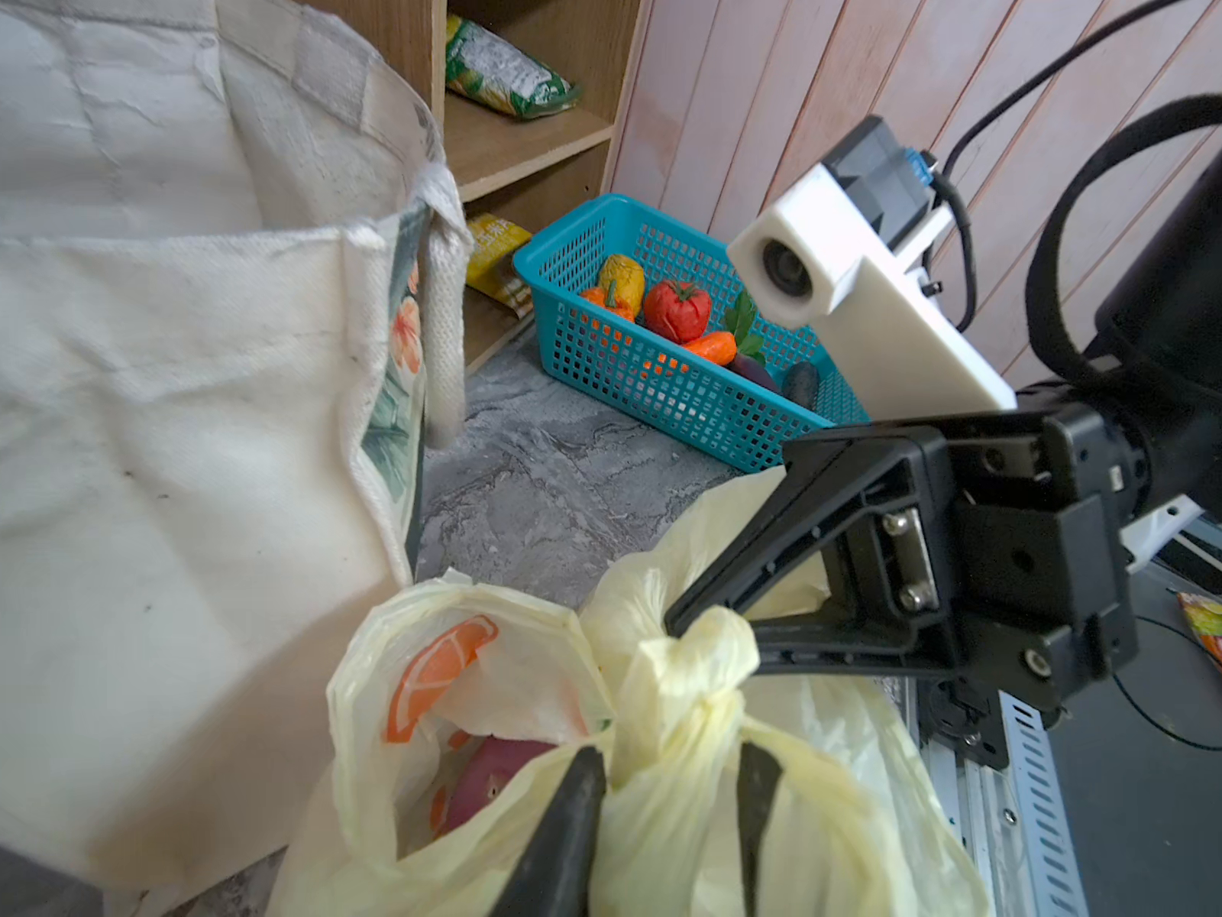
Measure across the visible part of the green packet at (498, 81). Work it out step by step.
Physical span ≈ 5.5 cm
Endpoints: (485, 104), (517, 49)
Span in the image = √((517 − 485)² + (104 − 49)²) = 64 px
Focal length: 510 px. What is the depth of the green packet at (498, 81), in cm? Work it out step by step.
Distance = focal length × physical span ÷ span in the image = 510 × 5.5 ÷ 64 = 43.8 cm
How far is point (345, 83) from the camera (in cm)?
24.1
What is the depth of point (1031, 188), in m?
0.528
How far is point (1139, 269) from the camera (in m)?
0.153
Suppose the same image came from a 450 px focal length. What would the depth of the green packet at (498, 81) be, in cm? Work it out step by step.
Distance = focal length × physical span ÷ span in the image = 450 × 5.5 ÷ 64 = 38.7 cm
